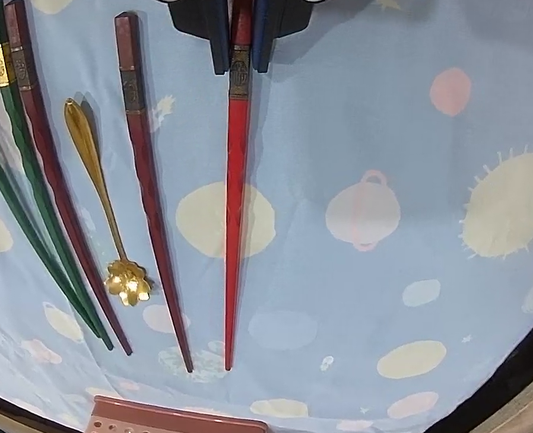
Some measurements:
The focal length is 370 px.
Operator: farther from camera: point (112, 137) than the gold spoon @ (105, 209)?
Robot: no
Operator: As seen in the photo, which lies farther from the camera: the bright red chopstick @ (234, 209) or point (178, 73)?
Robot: the bright red chopstick @ (234, 209)
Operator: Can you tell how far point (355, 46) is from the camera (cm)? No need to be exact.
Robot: 12 centimetres
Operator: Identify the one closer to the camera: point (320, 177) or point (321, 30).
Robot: point (321, 30)
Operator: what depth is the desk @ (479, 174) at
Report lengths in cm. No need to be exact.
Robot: 15 centimetres
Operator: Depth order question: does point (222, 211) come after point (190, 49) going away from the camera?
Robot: yes
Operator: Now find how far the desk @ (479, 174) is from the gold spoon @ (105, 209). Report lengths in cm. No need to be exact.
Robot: 18 centimetres
